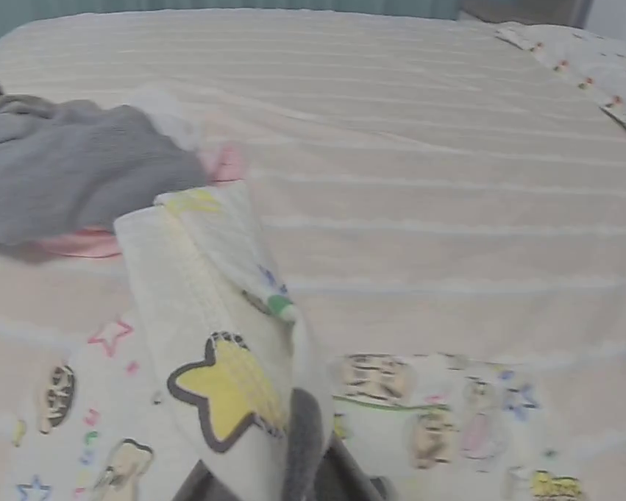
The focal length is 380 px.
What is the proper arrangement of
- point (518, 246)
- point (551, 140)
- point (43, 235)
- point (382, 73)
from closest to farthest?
point (43, 235)
point (518, 246)
point (551, 140)
point (382, 73)

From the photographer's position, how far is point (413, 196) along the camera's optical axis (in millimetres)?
422

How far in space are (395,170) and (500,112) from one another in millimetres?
309

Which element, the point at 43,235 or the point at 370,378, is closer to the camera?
the point at 370,378

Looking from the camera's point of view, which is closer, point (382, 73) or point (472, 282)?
point (472, 282)

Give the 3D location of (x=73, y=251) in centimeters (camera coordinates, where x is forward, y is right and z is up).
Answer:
(31.9, -22.4, -0.4)

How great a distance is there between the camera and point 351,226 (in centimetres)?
38.0

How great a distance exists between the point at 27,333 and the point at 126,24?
97.5 cm

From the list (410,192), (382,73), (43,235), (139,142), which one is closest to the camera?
(43,235)

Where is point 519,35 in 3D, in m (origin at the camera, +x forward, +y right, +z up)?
(0.916, 0.601, 0.590)

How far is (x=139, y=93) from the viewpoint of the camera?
1.483ft

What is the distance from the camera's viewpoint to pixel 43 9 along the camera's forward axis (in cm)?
108.8

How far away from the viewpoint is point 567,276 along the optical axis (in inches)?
14.05

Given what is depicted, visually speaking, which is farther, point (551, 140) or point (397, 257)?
point (551, 140)

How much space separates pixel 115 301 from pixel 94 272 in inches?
1.71

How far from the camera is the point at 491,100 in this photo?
64.1 centimetres

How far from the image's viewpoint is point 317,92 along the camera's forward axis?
23.42 inches

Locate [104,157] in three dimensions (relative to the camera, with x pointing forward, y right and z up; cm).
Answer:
(29.7, -18.2, 7.9)

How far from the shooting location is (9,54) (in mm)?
721

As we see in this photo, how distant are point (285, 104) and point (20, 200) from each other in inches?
15.85

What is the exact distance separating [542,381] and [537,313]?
6.8cm

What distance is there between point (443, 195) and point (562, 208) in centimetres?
16.4

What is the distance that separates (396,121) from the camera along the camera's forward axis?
0.542 metres
